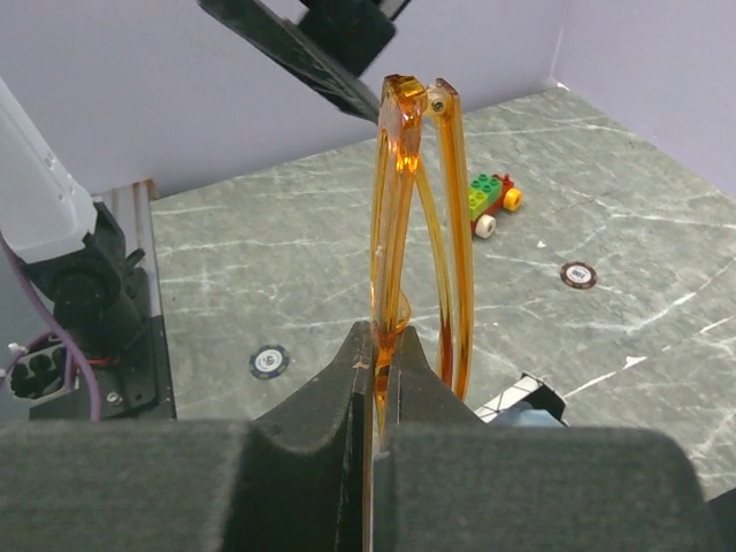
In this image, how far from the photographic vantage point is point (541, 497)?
30mm

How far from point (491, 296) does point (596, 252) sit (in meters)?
0.144

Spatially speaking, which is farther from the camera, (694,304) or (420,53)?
(420,53)

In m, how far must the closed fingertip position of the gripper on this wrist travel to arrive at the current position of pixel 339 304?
0.409

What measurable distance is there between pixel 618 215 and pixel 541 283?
6.41 inches

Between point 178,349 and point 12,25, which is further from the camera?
point 12,25

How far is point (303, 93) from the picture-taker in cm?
74.9

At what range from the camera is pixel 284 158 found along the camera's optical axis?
808 mm

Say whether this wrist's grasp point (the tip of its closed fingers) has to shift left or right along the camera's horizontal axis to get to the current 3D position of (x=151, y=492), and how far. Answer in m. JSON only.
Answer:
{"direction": "left", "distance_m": 0.019}

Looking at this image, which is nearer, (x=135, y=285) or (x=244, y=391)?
(x=244, y=391)

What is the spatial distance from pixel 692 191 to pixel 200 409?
0.649m

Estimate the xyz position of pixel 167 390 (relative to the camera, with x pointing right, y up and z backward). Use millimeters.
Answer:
(-194, -111, -500)

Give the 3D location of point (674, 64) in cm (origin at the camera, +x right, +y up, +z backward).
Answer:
(41.3, 28.4, -63.6)

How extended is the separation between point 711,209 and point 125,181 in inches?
31.45

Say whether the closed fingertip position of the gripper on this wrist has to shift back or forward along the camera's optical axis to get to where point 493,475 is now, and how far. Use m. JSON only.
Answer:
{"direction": "back", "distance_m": 0.119}

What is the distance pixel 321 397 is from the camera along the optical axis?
92mm

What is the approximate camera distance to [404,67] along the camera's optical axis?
77.4 cm

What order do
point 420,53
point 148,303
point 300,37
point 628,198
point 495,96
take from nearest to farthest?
point 300,37
point 148,303
point 628,198
point 420,53
point 495,96

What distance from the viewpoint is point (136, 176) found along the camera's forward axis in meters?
0.747

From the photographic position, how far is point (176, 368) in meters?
0.519

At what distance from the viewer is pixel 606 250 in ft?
1.867

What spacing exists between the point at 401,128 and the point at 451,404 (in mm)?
55

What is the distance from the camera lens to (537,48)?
2.754 ft

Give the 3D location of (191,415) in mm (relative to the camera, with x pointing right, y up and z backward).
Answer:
(-164, -131, -479)

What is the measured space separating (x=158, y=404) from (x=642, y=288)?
0.511m

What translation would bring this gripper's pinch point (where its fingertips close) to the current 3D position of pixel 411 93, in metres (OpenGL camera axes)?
(0.003, 0.055, 0.047)

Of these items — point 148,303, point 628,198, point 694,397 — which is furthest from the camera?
point 628,198
